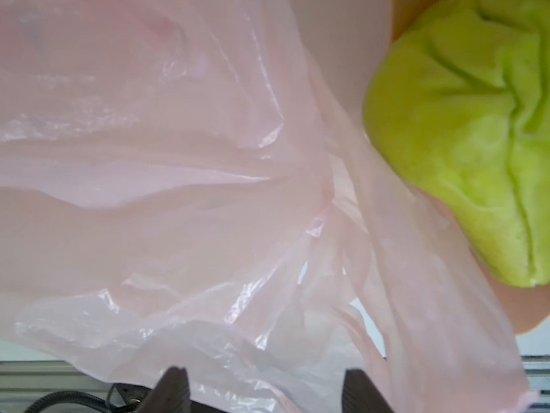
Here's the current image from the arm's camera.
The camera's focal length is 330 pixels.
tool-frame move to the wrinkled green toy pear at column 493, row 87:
Right 62 millimetres, up 74 millimetres and forward 28 millimetres
